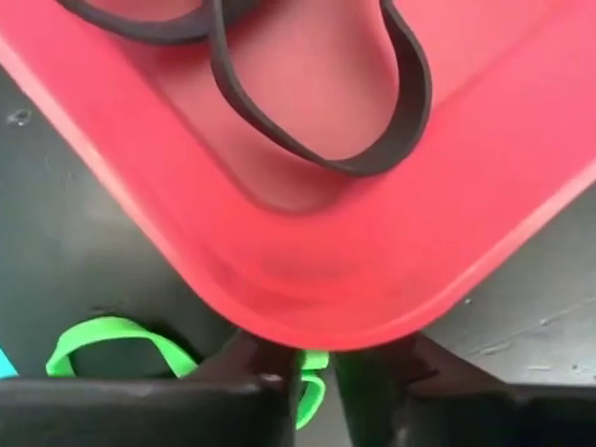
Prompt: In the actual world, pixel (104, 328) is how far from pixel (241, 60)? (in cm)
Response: 7.9 centimetres

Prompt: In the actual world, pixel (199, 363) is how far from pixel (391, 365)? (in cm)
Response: 6.6 centimetres

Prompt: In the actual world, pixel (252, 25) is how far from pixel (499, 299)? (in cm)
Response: 10.0 centimetres

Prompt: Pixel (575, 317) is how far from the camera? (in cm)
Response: 11.9 centimetres

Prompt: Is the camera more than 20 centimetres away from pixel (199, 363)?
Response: no

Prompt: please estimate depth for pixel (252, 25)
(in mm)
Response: 103 millimetres

